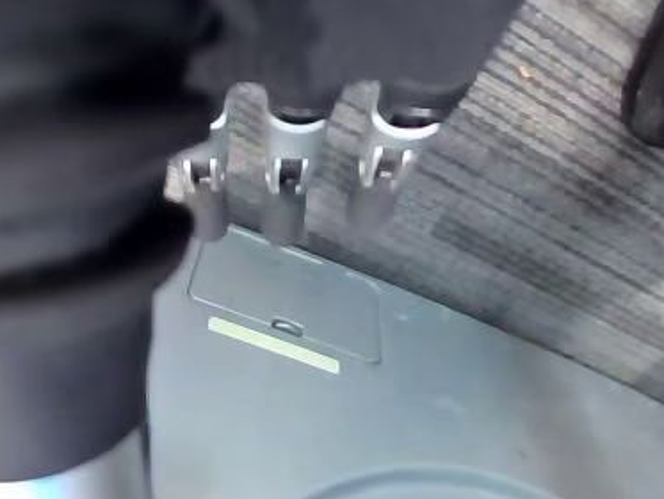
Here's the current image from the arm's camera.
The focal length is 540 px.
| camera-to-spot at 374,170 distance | 15.7 centimeters |
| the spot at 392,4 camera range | 7.9 centimeters |
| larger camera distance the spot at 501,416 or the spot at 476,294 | the spot at 476,294 |
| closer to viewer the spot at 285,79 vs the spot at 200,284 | the spot at 285,79 |
